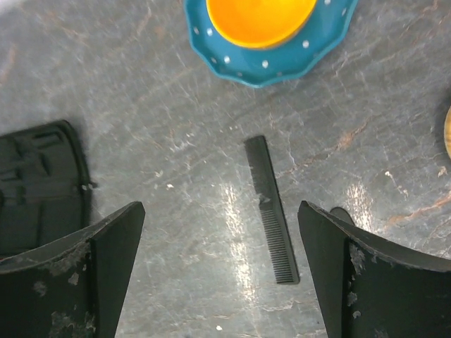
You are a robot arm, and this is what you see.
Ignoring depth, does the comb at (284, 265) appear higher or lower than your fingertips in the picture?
lower
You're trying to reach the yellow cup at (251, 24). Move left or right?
right
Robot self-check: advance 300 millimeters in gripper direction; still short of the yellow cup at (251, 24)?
no
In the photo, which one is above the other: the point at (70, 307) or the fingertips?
the fingertips
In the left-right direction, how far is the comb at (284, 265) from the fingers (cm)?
right 7.6
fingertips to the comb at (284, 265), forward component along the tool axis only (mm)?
47
